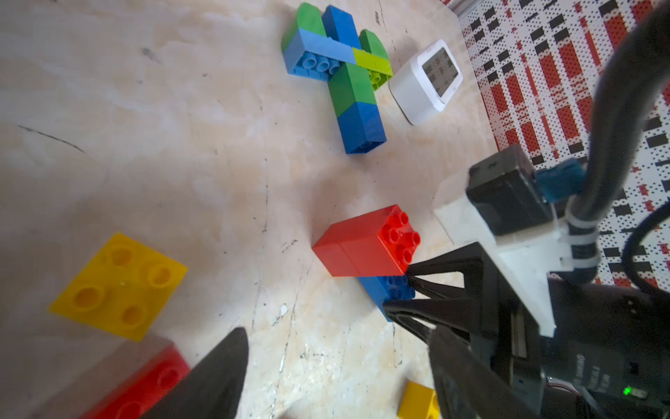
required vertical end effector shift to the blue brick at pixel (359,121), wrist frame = 5.4 cm up
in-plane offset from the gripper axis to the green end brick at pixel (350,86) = 1.2 cm right and 8.3 cm up
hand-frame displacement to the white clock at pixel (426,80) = 11.3 cm right, 8.7 cm up and 27.4 cm forward
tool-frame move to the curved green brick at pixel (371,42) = 3.7 cm right, 12.3 cm up and 25.2 cm forward
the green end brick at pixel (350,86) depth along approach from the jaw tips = 19.3 cm
